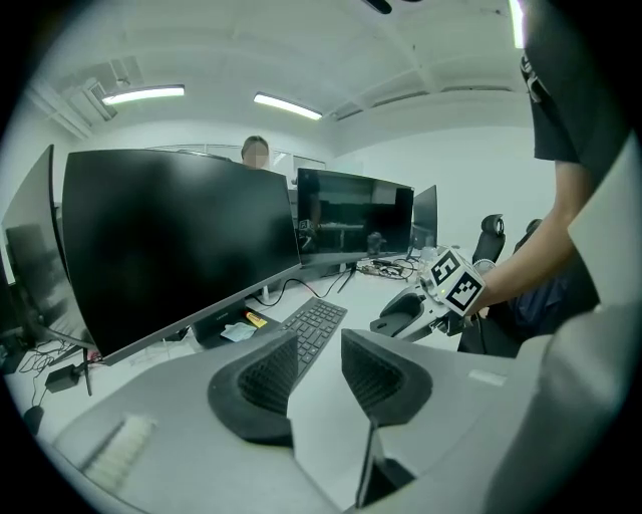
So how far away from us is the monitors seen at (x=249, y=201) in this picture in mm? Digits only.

349

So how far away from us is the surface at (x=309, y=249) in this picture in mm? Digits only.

569

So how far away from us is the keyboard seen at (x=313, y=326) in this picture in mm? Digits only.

386

